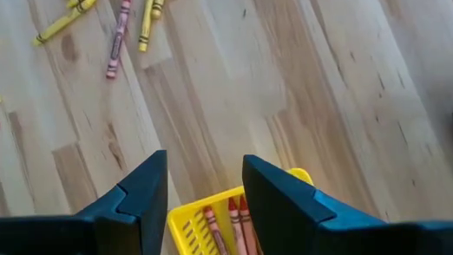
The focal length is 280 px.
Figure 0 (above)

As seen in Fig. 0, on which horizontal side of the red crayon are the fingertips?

right

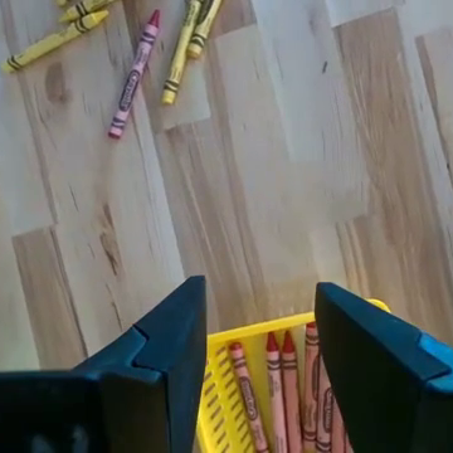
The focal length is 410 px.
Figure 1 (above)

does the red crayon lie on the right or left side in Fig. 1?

left

